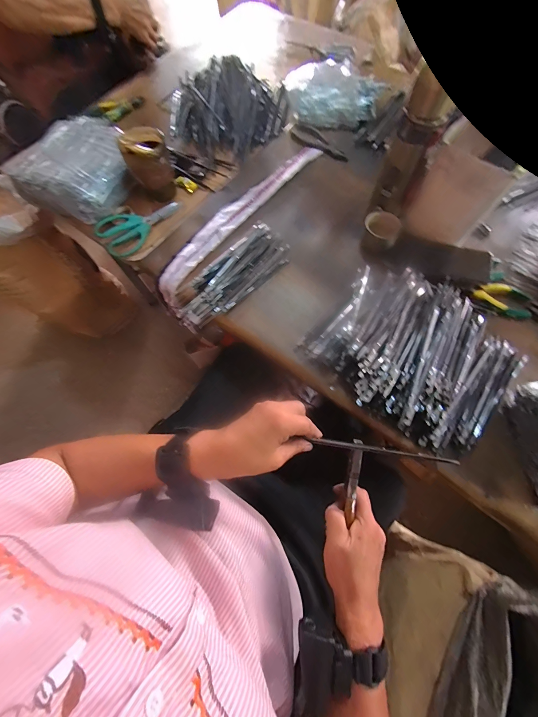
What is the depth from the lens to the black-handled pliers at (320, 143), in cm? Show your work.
Opposite edges: (289, 130), (345, 154)
Real span across the line of sight ~ 13.9 cm
Apparent span = sqrt((345 - 289)**2 + (154 - 130)**2) = 61 px
Focal length ~ 270 px
Depth = focal length * real span / apparent span = 270 * 13.9 / 61 = 61.5 cm
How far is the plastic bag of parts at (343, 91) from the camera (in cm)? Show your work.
Opposite edges: (287, 93), (391, 93)
Real span across the line of sight ~ 24.6 cm
Apparent span = 391 - 287 = 104 px
Depth = focal length * real span / apparent span = 270 * 24.6 / 104 = 63.9 cm
